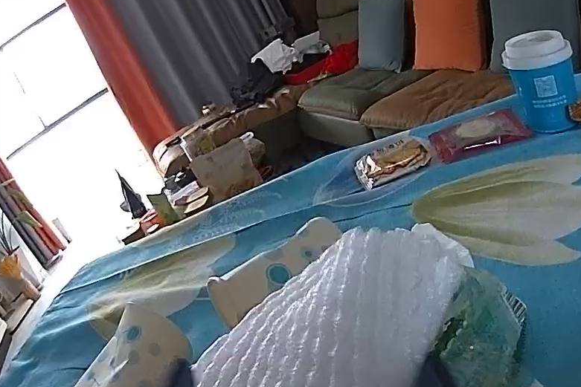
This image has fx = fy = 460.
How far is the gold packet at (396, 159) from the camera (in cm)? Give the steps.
Actual size: about 6.6 cm
Edge pixels: (356, 175), (427, 147)
Apparent size = sqrt((427 - 356)^2 + (175 - 147)^2) = 76 px
Depth = focal length * actual size / apparent size = 460 * 6.6 / 76 = 39.9 cm
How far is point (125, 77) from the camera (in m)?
3.390
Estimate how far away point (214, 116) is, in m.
2.993
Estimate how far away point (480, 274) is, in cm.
17.7
